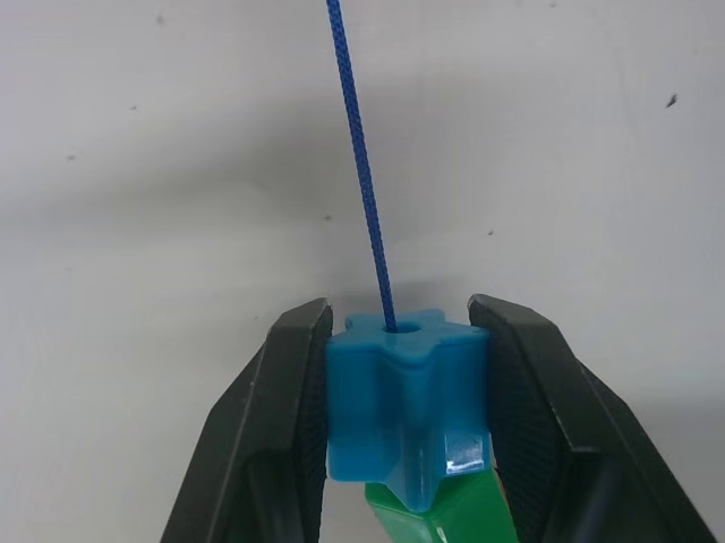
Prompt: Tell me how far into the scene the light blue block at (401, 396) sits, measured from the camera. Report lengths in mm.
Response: 79

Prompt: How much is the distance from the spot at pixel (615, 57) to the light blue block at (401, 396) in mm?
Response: 99

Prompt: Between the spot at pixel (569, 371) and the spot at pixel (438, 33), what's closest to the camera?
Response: spot at pixel (569, 371)

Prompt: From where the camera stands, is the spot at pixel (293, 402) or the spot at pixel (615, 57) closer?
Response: spot at pixel (293, 402)

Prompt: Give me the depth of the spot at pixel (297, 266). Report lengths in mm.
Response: 121

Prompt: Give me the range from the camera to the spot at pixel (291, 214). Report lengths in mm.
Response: 117

